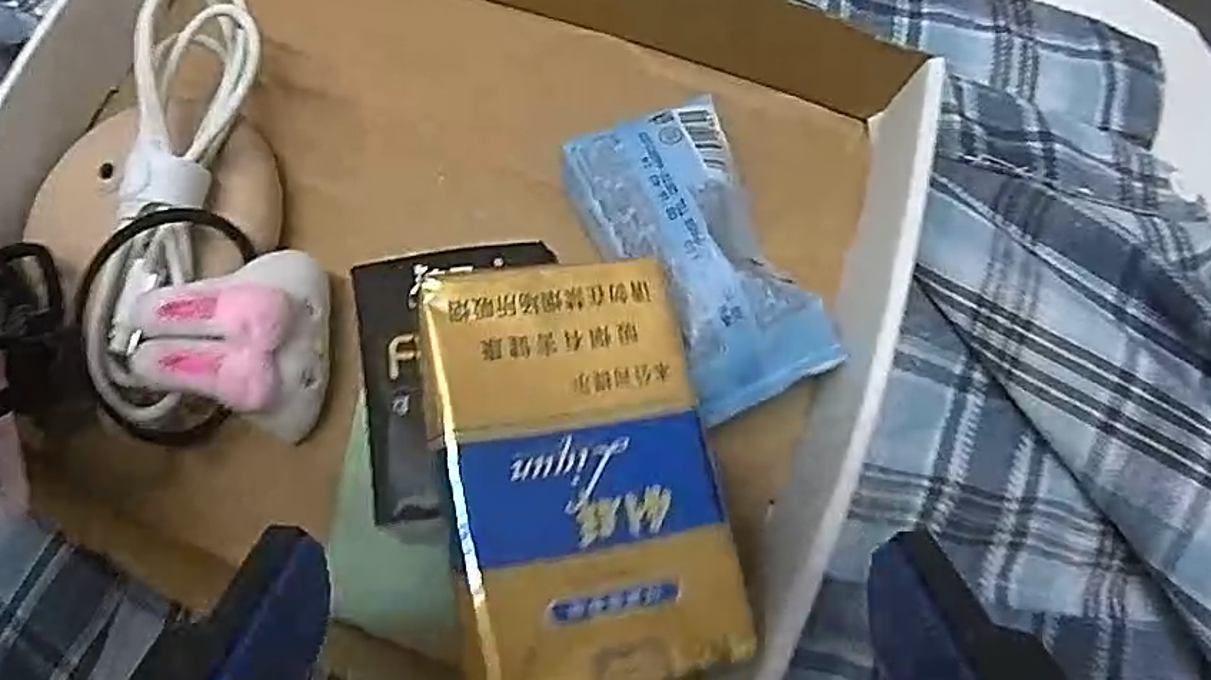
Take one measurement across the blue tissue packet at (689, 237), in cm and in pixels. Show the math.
True size ≈ 7.7 cm
Edge pixels: (624, 122), (778, 396)
Size in the image = sqrt((778 - 624)^2 + (396 - 122)^2) = 314 px
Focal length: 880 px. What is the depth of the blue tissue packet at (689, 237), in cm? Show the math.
Depth = focal length * true size / size in the image = 880 * 7.7 / 314 = 21.6 cm
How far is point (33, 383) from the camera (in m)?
0.20
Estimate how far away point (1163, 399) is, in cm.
19.4
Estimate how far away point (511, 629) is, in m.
0.16
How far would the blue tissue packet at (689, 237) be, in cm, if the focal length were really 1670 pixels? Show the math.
Depth = focal length * true size / size in the image = 1670 * 7.7 / 314 = 41.0 cm
